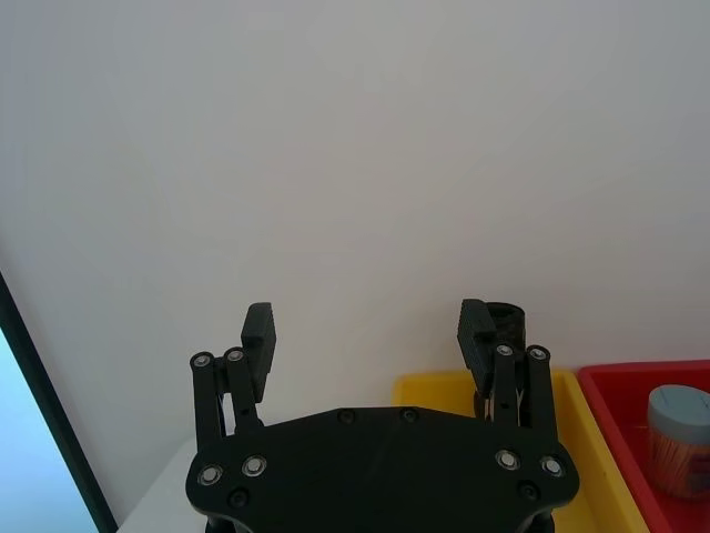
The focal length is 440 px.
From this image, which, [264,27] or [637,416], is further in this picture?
[637,416]

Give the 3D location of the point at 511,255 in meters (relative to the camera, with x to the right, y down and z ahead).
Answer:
(0.145, -0.011, 0.401)

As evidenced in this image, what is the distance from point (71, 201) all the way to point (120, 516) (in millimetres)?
421

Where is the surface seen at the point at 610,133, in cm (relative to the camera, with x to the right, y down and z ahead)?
(21.2, -11.1, 35.7)

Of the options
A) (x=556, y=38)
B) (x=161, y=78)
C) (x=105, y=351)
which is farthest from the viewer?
(x=105, y=351)

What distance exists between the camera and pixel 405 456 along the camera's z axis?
0.341ft

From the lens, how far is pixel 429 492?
0.315ft

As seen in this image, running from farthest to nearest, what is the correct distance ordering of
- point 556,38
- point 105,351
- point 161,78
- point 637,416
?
point 105,351 > point 637,416 > point 161,78 > point 556,38

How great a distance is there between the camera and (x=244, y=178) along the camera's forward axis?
0.405 m

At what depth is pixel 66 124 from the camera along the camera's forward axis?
1.333 ft

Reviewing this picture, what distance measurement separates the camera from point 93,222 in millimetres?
438

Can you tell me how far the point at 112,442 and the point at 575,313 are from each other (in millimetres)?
539

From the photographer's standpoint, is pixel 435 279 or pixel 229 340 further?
pixel 229 340

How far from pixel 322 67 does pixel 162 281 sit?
0.869 ft

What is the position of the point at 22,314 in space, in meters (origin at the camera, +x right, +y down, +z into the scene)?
(-0.373, 0.053, 0.486)

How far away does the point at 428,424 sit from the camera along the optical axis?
0.366 feet

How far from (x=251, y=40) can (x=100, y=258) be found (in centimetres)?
26.8

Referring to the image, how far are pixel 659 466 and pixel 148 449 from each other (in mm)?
529

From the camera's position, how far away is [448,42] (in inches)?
13.64

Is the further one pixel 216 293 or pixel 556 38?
pixel 216 293

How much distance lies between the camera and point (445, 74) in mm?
355

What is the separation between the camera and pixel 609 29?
33.2cm

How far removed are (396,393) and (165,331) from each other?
0.256 meters
